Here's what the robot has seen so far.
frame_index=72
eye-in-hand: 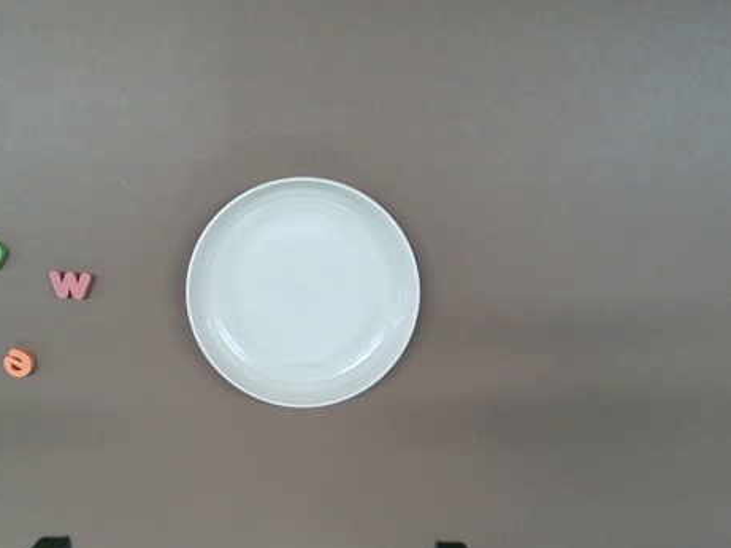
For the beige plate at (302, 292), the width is 199mm.
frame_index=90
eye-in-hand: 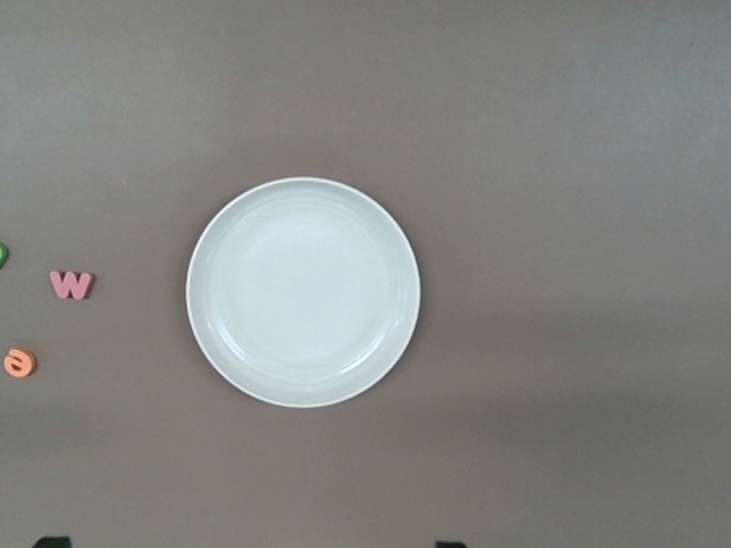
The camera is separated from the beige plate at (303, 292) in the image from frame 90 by 543mm.
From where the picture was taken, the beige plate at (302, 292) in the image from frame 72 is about 543mm away.
